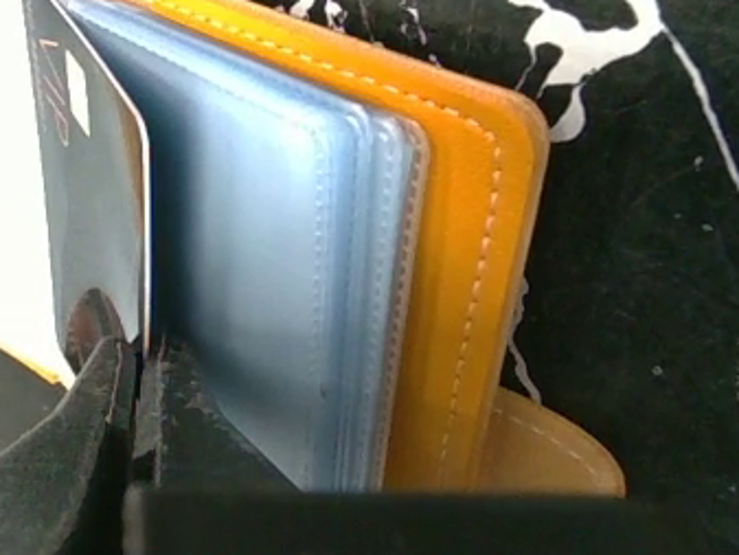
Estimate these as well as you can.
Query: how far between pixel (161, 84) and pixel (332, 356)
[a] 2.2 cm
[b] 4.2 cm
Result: b
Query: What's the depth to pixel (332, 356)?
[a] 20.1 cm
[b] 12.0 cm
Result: b
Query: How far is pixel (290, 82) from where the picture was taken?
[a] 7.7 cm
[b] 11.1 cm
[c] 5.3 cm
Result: b
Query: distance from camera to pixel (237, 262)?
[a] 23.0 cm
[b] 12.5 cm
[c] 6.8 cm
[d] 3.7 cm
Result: b
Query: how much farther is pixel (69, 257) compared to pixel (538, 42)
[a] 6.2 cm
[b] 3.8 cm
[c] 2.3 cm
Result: a
